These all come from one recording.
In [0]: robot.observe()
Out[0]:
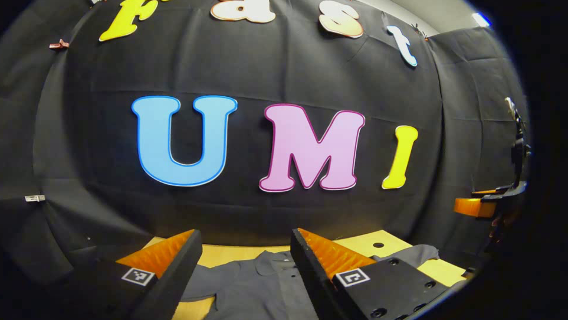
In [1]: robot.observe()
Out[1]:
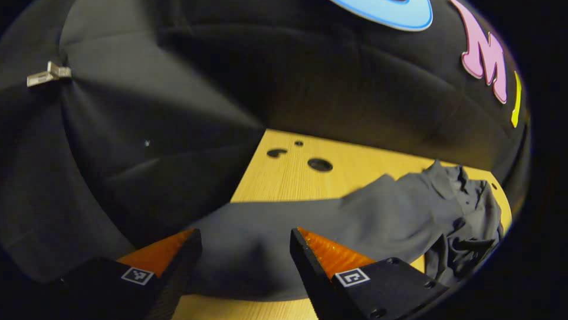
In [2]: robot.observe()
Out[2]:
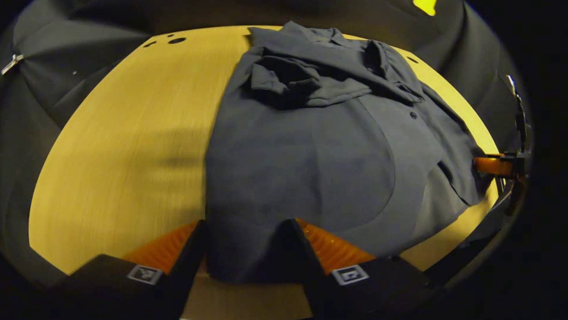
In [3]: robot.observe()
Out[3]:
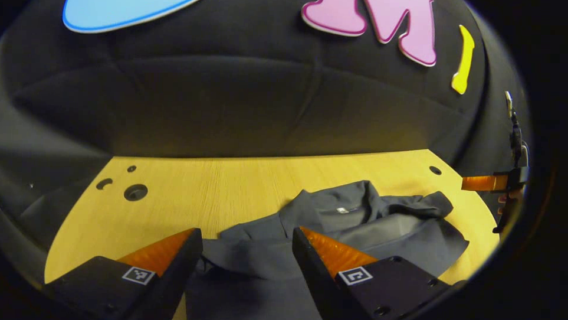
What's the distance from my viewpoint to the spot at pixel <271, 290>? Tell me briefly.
Somewhere near 7 in.
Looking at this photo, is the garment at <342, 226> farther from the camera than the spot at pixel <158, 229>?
yes
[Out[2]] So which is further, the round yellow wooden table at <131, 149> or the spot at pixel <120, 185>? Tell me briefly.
Farther: the round yellow wooden table at <131, 149>
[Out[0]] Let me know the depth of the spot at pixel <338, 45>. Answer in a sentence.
That's 22 in.
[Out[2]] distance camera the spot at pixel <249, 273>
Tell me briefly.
Roughly 5 in from the viewpoint.
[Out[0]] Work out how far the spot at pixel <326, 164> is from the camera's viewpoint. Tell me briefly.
Roughly 25 in.
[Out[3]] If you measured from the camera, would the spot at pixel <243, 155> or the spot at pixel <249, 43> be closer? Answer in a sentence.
Pretty sure it's the spot at pixel <249, 43>.
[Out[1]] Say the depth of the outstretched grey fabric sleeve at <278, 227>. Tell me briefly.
About 9 in from the camera.
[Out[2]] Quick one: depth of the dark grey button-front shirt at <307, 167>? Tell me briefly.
7 in or so.
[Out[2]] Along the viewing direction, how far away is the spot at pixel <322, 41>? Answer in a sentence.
That's 16 in.
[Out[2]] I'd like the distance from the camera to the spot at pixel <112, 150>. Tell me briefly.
6 in.
